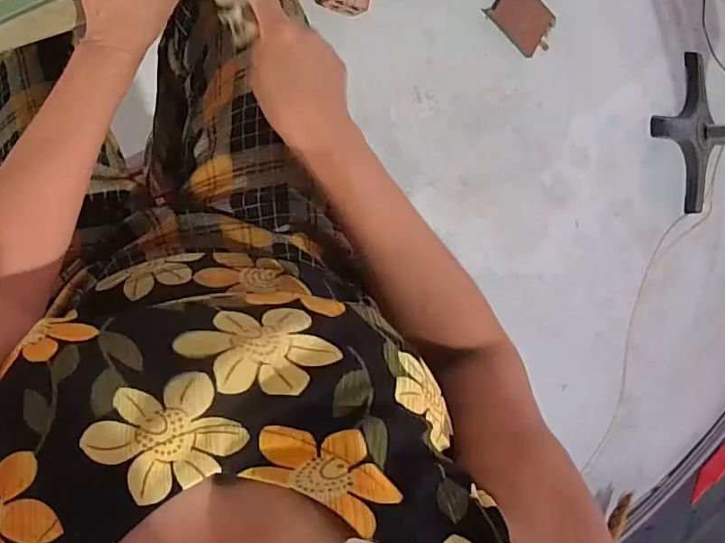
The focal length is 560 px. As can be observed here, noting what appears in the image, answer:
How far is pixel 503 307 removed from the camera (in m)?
1.277

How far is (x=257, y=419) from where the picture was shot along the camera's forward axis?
0.830 feet

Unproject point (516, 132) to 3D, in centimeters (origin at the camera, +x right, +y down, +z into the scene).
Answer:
(35.5, -29.6, 119.7)

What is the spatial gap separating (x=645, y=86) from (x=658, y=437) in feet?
3.541

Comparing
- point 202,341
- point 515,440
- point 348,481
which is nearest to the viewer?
point 348,481

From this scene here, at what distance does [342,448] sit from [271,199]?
0.862 feet

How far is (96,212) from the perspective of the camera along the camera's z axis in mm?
423

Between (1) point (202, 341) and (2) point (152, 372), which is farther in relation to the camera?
(1) point (202, 341)

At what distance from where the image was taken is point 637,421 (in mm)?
1538

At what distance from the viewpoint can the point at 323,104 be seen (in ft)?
1.280

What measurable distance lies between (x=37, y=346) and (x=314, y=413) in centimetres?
14.0

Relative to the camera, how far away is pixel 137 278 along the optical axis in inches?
14.54

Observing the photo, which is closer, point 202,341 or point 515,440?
point 202,341

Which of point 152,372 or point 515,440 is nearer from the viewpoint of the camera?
point 152,372

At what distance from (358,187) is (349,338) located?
13.1 centimetres

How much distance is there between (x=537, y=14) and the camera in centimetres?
115.0

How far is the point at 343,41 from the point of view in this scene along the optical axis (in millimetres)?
1014

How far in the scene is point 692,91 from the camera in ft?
4.598

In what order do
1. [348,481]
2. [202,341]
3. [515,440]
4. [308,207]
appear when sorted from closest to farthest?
[348,481]
[202,341]
[515,440]
[308,207]

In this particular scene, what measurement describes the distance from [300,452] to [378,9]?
978 mm

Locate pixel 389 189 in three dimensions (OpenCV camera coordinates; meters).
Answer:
(0.020, -0.060, 0.409)

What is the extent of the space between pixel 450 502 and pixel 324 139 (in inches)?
10.28

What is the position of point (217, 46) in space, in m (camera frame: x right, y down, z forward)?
(-0.128, -0.203, 0.461)
